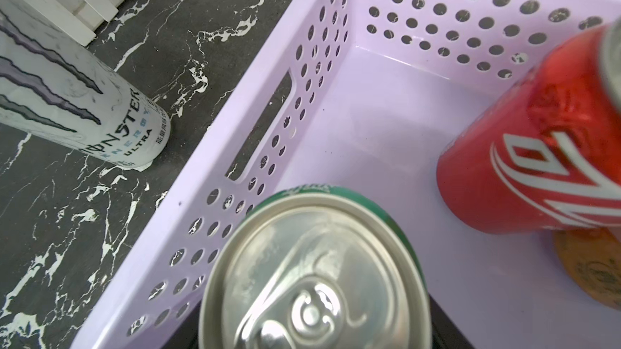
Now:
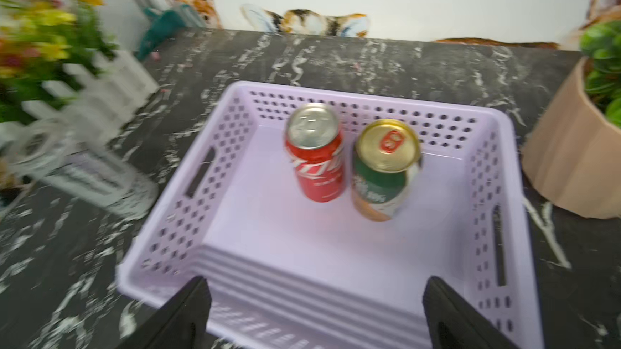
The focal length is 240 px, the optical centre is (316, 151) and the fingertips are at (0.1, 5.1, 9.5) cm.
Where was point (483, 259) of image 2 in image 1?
out of view
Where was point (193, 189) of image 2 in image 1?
[243, 161]
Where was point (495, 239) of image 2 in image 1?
out of view
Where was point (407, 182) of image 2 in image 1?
out of view
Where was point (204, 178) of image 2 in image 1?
[264, 139]
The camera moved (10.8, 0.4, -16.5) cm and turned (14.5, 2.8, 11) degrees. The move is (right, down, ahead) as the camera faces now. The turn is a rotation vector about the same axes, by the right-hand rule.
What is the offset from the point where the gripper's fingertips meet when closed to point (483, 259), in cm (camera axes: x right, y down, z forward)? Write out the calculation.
Match in image 1: out of view, so can't triangulate
Depth ≈ 23.1 cm
Right of the camera ≈ 16.1 cm
Down from the camera ≈ 9.7 cm
From the fingertips = (right, down, depth) - fingertips = (16.1, 9.7, 23.1) - (0.1, 5.1, 9.5) = (16.0, 4.6, 13.6) cm
If I closed now, would that point be between the fingertips? no
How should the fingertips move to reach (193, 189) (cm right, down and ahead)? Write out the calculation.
Match in image 1: (243, 161)
Lens distortion: small
With the camera's turn undone = (243, 161) rotated by (-14.5, -2.8, -11) degrees = (235, 240)
Disparity in y = 240 - 189 = 51 px
Pixels from centre = 240 - 151 = 89 px
Depth = (focal length · move down - pixels from centre · move ahead) / disparity = (240 · 0.4 - 89 · (-16.5)) / 51 = (96 - (-1468.5)) / 51 = 1564.5 / 51 = 30.7 cm
Right of the camera ≈ -15.7 cm
Down from the camera ≈ 4.6 cm
From the fingertips = (right, down, depth) - fingertips = (-15.7, 4.6, 30.7) - (0.1, 5.1, 9.5) = (-15.8, -0.5, 21.2) cm
If I closed now, would that point be between the fingertips? no
